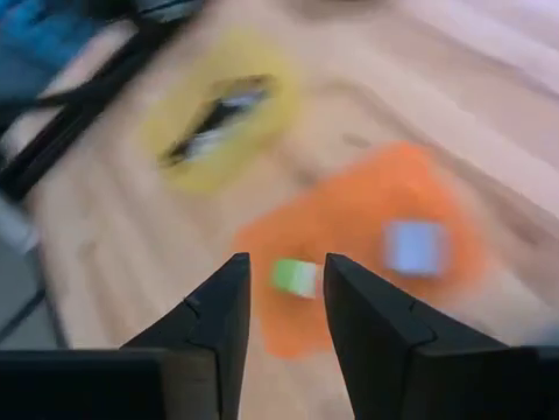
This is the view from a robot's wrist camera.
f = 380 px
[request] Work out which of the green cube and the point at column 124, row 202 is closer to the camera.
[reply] The green cube
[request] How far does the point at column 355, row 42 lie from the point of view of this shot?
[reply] 45.7cm
